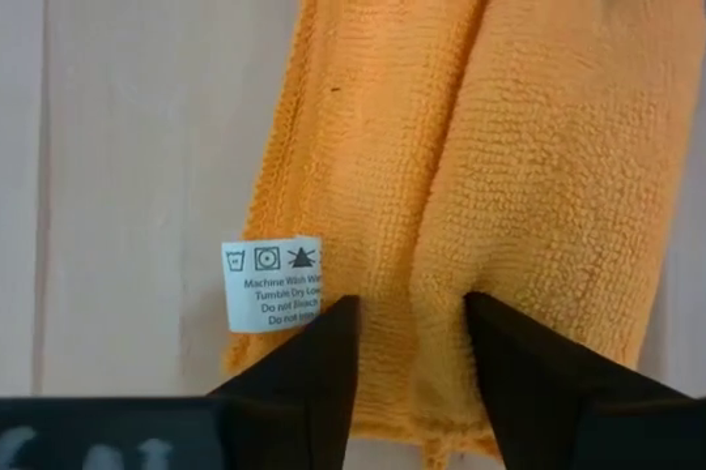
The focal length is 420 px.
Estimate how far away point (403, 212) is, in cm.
11.3
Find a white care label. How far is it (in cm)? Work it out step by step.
Position in the image: (271, 283)
Opposite edges: (225, 289), (320, 282)
Apparent span = sqrt((320 - 225)^2 + (289 - 282)^2) = 95 px
True span: about 2.5 cm
Depth = focal length * true span / apparent span = 420 * 2.5 / 95 = 11.1 cm
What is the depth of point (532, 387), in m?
0.070
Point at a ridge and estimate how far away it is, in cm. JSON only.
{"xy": [409, 261], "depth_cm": 11.3}
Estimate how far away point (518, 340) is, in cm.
7.7
